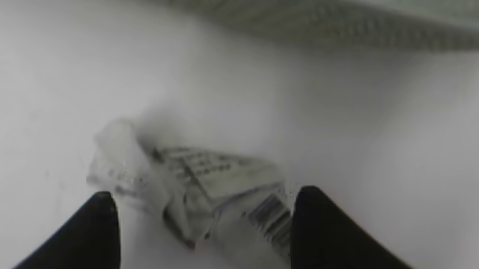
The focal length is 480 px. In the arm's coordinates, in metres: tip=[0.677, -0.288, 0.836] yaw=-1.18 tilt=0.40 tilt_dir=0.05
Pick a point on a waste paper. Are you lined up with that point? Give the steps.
Waste paper: at (192, 186)
Where the gripper would land: (193, 205)
Error right in the image ≈ 0.000 m
Error up in the image ≈ 0.005 m
Image right, in the arm's axes = (cos(yaw), sin(yaw)) = (cos(-1.18), sin(-1.18)) = (0.381, -0.925)
Image up, in the arm's axes = (-sin(yaw), cos(yaw)) = (0.925, 0.381)
Move = error right × image right + error up × image up = 0.000 × (0.381, -0.925) + 0.005 × (0.925, 0.381) = (0.005, 0.002) m
Goal = tip + move = (0.677, -0.288) + (0.005, 0.002) = (0.682, -0.286) m
Distance to move = √(0.005² + 0.002²) = 0.005 m
Lined up (within 0.02 m)? 0.005 < 0.02, so yes
